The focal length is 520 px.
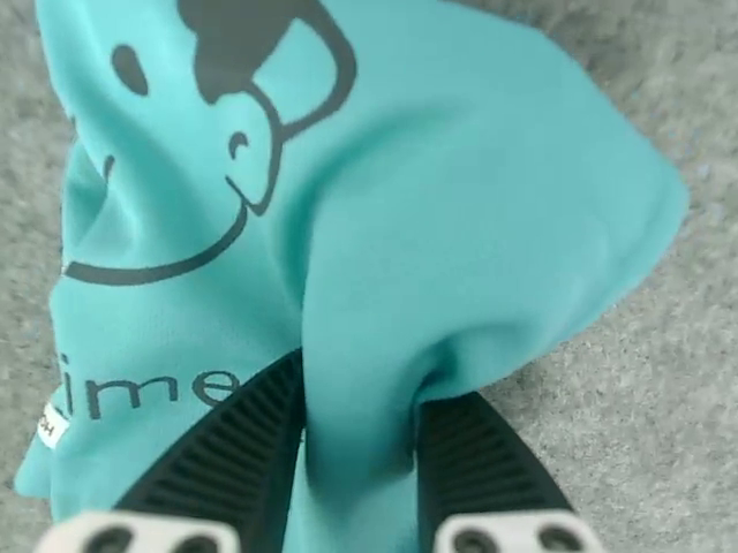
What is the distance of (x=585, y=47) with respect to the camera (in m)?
0.14

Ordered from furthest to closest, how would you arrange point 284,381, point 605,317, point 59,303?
point 605,317, point 59,303, point 284,381

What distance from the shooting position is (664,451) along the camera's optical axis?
0.18 metres

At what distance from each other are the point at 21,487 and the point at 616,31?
22.5 cm

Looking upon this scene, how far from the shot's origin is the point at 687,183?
153 mm

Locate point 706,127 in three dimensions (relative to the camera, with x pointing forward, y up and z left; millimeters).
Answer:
(149, 43, -93)

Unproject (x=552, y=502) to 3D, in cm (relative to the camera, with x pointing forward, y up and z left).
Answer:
(8.3, -3.6, -2.7)

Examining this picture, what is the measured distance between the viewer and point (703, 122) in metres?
0.15

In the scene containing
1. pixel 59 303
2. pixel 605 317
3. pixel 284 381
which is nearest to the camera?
pixel 284 381

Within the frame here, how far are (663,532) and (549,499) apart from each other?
0.454 feet

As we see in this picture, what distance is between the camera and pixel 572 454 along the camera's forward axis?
0.18 m

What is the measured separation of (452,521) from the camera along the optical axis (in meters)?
0.07

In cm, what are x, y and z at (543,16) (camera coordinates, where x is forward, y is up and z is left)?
(13.8, 6.9, -4.3)

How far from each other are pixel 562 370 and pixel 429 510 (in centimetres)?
10.0

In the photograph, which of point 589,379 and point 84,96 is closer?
point 84,96

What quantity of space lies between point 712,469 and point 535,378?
0.245ft

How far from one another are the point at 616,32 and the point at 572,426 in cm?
12.0

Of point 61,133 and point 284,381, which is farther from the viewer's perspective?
point 61,133

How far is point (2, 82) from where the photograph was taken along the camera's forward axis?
139 millimetres

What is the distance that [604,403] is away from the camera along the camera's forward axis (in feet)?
0.56

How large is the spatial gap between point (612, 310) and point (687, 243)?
0.03 meters

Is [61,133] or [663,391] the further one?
[663,391]

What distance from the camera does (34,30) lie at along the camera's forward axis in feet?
0.45
